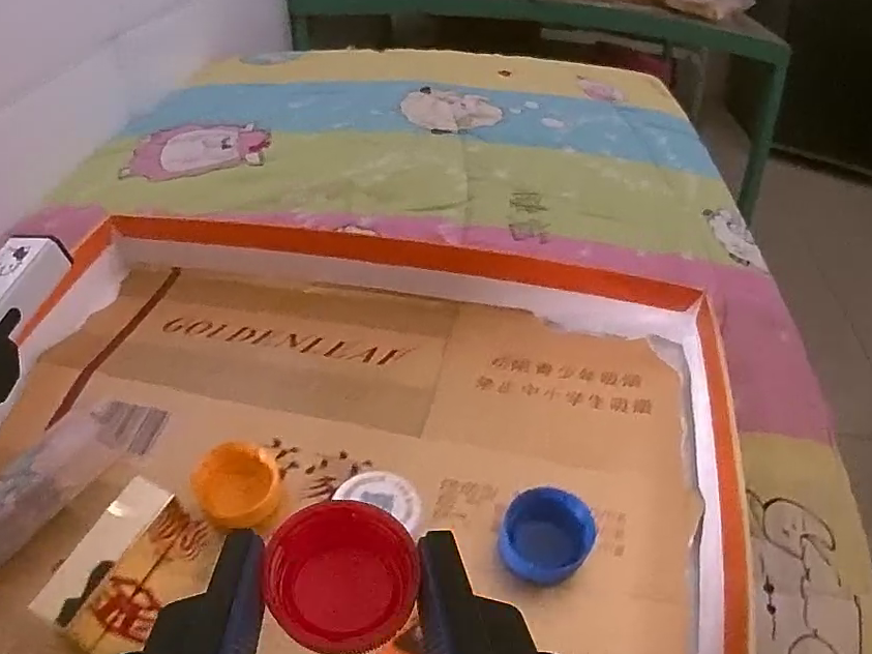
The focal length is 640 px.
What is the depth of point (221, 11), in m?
0.674
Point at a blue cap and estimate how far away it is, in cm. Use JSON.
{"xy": [549, 534], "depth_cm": 19.7}
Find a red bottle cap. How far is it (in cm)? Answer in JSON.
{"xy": [342, 586], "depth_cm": 11.8}
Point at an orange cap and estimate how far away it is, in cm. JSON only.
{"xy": [236, 484], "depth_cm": 21.7}
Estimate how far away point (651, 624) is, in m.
0.175
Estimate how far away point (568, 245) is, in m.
0.328
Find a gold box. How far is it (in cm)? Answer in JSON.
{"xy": [120, 581], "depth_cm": 19.9}
